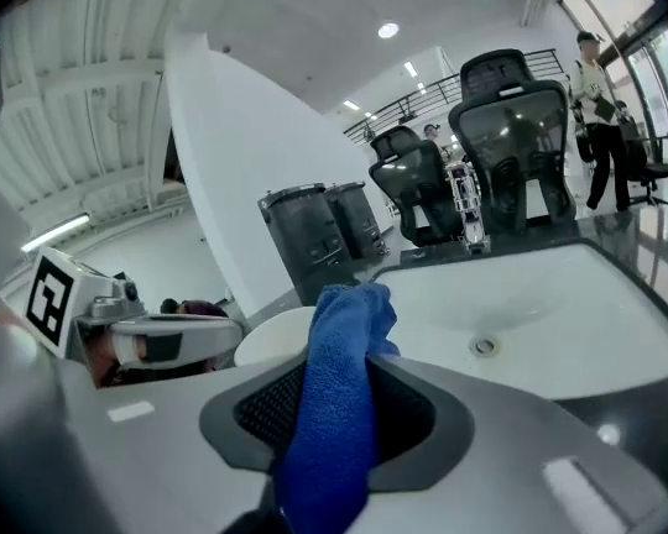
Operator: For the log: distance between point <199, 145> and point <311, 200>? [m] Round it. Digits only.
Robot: 0.80
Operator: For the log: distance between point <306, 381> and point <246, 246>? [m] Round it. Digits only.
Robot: 0.85
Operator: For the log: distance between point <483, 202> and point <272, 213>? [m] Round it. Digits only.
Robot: 1.20
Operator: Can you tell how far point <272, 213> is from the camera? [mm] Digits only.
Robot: 1178
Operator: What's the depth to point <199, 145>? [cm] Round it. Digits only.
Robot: 67
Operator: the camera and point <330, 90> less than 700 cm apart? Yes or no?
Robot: yes
